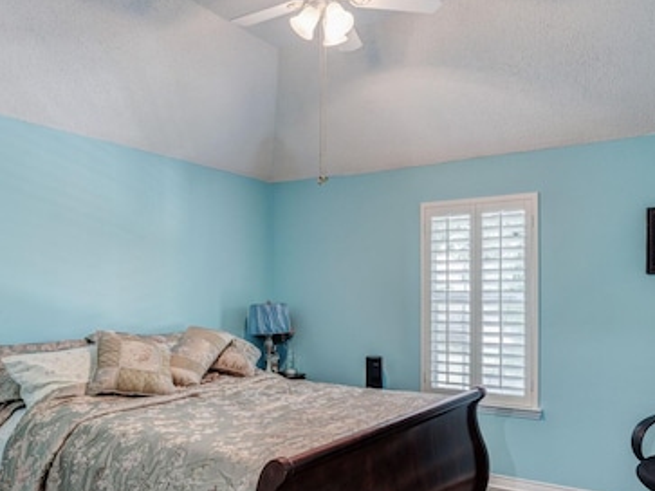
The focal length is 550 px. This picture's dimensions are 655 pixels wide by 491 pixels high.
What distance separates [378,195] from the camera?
15.3 feet

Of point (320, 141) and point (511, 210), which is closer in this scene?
point (511, 210)

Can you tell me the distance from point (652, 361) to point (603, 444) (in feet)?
2.13

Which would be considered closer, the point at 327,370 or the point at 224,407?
the point at 224,407

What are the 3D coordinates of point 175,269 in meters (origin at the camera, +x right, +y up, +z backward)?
(-1.16, -0.21, -4.50)

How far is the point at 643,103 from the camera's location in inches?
130

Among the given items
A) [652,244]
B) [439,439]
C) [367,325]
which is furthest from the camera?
[367,325]

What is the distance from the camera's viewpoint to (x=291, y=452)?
6.60 feet

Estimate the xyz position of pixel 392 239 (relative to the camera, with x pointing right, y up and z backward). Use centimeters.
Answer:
(55, 4, -456)

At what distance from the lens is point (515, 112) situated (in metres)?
3.69

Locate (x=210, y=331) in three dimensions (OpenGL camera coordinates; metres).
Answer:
(-0.81, -0.62, -3.99)

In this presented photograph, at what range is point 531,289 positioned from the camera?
3.79 metres

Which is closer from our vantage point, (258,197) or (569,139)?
(569,139)

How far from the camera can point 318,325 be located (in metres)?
4.95

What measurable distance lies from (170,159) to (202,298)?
1124mm

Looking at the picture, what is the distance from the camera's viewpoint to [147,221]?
433 cm

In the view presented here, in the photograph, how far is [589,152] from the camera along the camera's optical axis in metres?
3.65

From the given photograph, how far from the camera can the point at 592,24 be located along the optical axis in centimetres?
302

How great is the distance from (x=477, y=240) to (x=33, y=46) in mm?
2992

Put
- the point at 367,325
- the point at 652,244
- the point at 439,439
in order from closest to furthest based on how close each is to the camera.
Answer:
the point at 439,439, the point at 652,244, the point at 367,325

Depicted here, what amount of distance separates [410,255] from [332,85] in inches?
55.6

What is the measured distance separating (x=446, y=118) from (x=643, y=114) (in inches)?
50.5

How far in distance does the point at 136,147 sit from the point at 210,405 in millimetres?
2145
